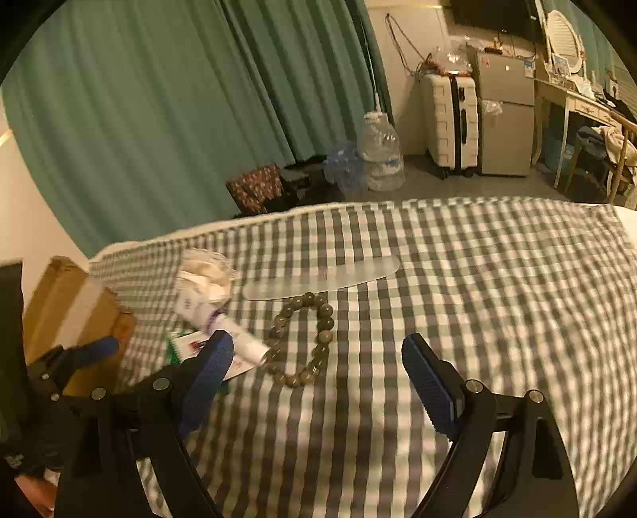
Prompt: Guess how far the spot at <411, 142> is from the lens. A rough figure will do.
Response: about 146 cm

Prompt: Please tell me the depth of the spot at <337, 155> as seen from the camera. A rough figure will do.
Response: about 132 cm

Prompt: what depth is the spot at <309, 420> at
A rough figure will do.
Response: about 16 cm

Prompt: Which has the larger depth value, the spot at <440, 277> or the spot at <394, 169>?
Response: the spot at <394, 169>

